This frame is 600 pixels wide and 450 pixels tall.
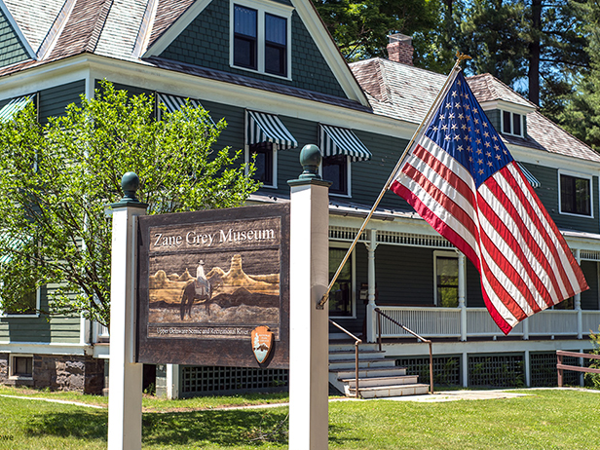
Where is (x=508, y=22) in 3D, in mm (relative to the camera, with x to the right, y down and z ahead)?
(10259, -9925, 40225)

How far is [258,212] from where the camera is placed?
24.8 ft

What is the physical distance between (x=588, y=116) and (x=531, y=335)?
15.6 metres

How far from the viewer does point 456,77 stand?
868 centimetres

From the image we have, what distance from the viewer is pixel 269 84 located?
2029 cm

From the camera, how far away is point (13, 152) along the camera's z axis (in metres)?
12.1

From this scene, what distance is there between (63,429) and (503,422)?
682 centimetres

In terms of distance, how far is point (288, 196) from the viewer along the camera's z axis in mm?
19779

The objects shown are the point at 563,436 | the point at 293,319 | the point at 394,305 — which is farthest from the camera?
the point at 394,305

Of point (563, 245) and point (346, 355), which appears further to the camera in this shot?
point (346, 355)

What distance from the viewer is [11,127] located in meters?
11.9

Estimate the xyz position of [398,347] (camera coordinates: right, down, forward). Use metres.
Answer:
(2.33, 2.89, 19.33)

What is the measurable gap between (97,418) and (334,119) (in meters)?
11.8

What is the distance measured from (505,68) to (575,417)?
93.2 ft

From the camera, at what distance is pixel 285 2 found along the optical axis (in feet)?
68.9

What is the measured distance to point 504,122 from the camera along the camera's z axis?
89.2 ft

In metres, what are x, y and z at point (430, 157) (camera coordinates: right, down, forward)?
(1.32, -0.69, 8.32)

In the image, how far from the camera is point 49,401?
47.1 ft

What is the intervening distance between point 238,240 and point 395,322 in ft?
39.1

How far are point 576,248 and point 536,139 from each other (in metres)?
4.99

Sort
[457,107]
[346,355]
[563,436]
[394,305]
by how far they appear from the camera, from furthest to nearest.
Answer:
1. [394,305]
2. [346,355]
3. [563,436]
4. [457,107]

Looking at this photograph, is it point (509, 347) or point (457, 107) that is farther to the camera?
point (509, 347)

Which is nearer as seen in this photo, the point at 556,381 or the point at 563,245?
the point at 563,245
